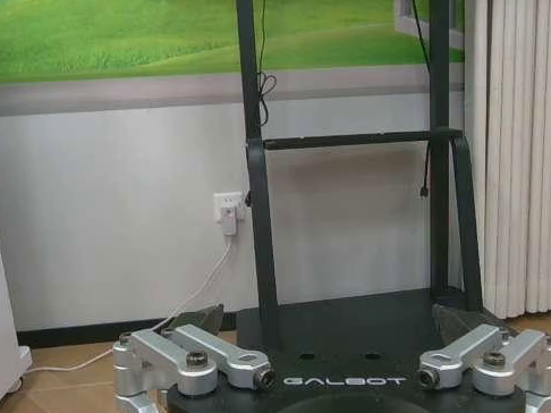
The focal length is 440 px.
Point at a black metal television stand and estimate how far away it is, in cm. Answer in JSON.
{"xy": [392, 321], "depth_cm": 120.3}
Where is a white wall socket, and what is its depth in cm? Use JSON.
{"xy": [226, 200], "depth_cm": 131.0}
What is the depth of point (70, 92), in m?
1.21
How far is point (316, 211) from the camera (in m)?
1.36
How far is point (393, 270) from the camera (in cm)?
142.5
